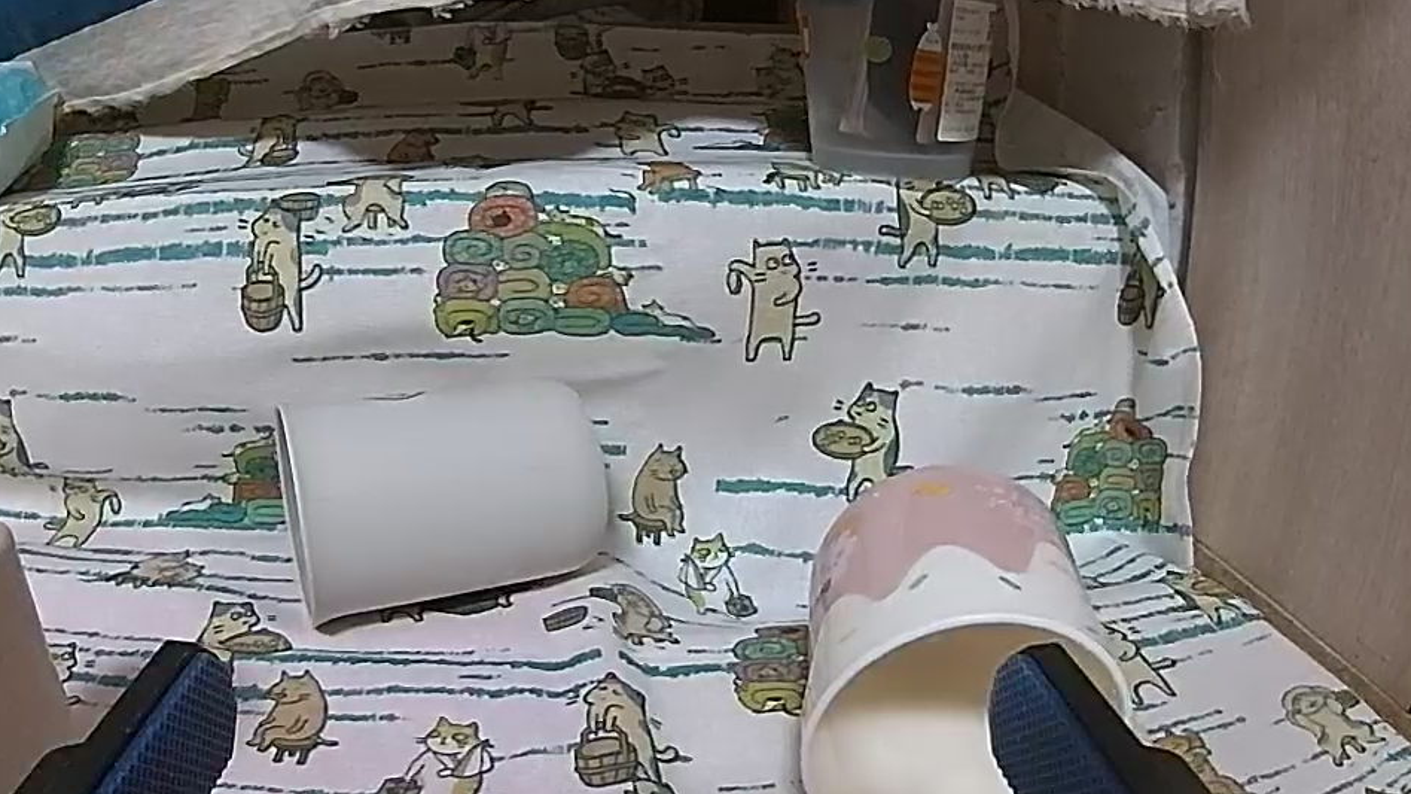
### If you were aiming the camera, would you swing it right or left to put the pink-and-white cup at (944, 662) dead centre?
right

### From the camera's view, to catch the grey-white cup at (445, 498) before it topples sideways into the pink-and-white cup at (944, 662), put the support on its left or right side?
right

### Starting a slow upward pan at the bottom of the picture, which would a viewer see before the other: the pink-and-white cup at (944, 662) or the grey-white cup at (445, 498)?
the pink-and-white cup

